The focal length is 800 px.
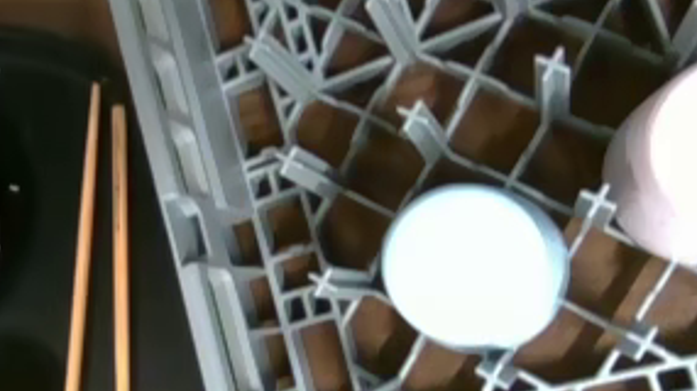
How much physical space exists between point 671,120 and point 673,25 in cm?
11.4

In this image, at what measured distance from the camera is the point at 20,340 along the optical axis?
460mm

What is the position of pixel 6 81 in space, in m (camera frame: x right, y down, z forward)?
(-0.218, -0.074, 0.484)

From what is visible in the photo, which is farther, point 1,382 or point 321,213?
point 1,382

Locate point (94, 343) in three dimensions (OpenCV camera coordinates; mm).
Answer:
(-150, 87, 447)

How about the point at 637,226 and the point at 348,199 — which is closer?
the point at 637,226

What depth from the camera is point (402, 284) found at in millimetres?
303

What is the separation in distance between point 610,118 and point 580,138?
0.015m

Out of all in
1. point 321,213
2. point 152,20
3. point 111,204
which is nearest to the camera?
point 152,20

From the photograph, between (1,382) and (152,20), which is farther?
(1,382)

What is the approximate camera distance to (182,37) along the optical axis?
40.6 cm

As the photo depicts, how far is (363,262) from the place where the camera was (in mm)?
413

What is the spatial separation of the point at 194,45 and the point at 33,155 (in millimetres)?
138

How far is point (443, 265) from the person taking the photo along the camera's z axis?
30.0 centimetres

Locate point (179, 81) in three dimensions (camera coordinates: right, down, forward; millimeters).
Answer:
(-83, -55, 384)

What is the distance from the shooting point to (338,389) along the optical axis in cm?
40.7

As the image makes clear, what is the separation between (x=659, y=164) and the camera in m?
0.293

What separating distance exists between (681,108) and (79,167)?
1.052 ft

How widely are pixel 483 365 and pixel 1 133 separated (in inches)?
12.67

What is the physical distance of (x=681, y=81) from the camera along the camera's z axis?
0.295 m

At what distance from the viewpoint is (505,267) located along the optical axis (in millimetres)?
297

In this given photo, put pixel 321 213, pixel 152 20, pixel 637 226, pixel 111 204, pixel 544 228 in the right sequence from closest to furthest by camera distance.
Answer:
pixel 544 228 → pixel 637 226 → pixel 152 20 → pixel 321 213 → pixel 111 204

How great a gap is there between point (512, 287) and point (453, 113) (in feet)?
0.418
